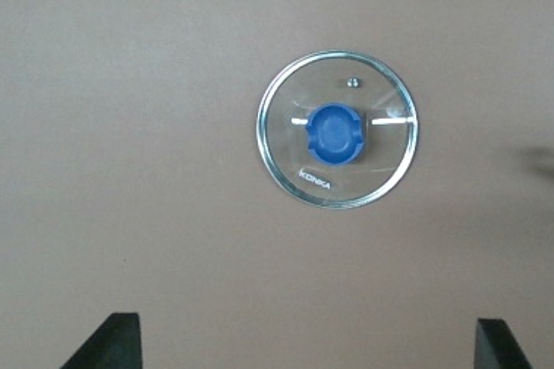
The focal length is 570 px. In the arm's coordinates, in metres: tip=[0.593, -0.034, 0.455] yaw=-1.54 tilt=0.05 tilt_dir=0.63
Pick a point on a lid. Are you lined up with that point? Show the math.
Lid: pixel (337, 131)
Where the gripper would land: (349, 174)
Offset right in the picture: about -0.008 m
Offset up in the picture: about 0.050 m
Picture right, in the arm's axes = (cos(yaw), sin(yaw)) = (cos(-1.54), sin(-1.54)) = (0.031, -1.000)
Picture up, in the arm's axes = (-sin(yaw), cos(yaw)) = (1.000, 0.031)
Move = offset right * picture right + offset up * picture up = -0.008 * (0.031, -1.000) + 0.050 * (1.000, 0.031) = (0.050, 0.010) m
Target = tip + move = (0.593, -0.034) + (0.050, 0.010) = (0.643, -0.024) m
Length of the move = sqrt(0.050^2 + 0.010^2) = 0.051 m
Lined up (within 0.02 m)? 0.051 >= 0.02, so no
